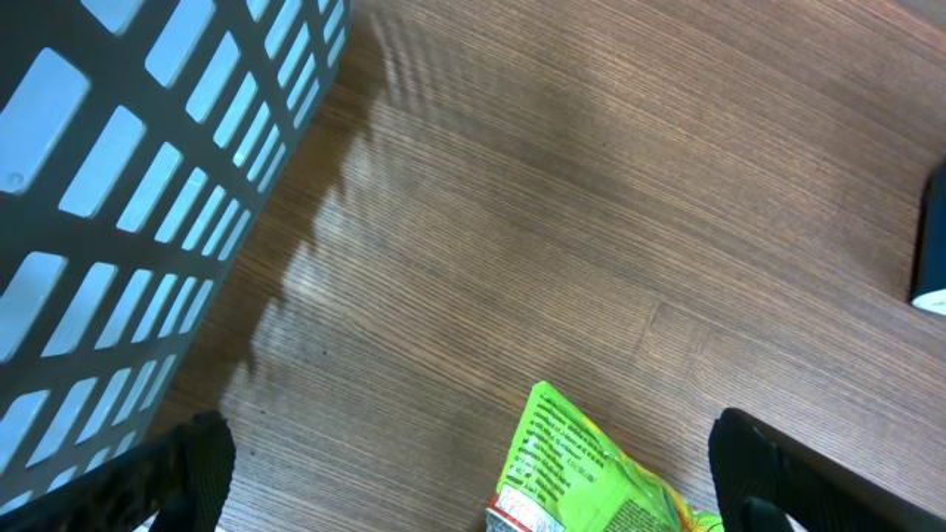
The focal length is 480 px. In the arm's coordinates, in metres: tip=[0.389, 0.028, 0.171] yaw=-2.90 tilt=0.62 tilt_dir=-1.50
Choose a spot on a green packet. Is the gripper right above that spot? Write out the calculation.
Green packet: at (572, 486)
Spot straight below the gripper: (435, 376)
Offset right in the picture ≈ 0.072 m
Offset up in the picture ≈ -0.056 m
Picture right, in the arm's axes = (cos(yaw), sin(yaw)) = (cos(-2.90), sin(-2.90)) = (-0.971, -0.239)
Picture up, in the arm's axes = (-sin(yaw), cos(yaw)) = (0.239, -0.971)
Move = offset right × picture right + offset up × picture up = 0.072 × (-0.971, -0.239) + (-0.056) × (0.239, -0.971) = (-0.083, 0.037) m
Goal = tip + move = (0.389, 0.028) + (-0.083, 0.037) = (0.306, 0.065) m
Distance to move = √((-0.083)² + 0.037²) = 0.091 m
Lined up (within 0.02 m)? 0.091 ≥ 0.02, so no
